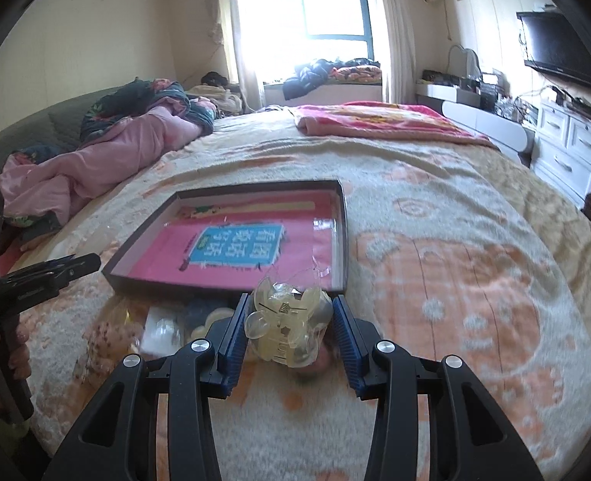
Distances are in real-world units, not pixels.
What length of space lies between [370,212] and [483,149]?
0.684 meters

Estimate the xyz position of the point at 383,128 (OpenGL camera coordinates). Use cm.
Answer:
(29.7, 37.8, -69.8)

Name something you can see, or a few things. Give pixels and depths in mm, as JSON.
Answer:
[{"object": "cream fleece blanket", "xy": [449, 228], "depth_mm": 286}]

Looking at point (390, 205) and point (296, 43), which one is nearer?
point (390, 205)

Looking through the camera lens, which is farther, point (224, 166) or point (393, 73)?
point (393, 73)

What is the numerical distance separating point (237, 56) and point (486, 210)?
2.723 m

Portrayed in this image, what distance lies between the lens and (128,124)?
0.687 meters

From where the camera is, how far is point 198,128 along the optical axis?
106.5 centimetres

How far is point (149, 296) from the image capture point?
9.11 inches

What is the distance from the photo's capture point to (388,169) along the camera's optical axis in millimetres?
469

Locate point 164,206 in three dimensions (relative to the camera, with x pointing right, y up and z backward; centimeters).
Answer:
(-23.3, 6.2, -37.3)

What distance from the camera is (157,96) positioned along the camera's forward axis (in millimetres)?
959

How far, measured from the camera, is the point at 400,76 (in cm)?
202.2

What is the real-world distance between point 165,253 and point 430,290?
34.7cm

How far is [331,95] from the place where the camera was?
2.357 m

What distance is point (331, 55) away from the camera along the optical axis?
2417 millimetres

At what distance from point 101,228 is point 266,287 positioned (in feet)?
1.821

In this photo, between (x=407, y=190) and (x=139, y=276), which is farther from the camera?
(x=407, y=190)
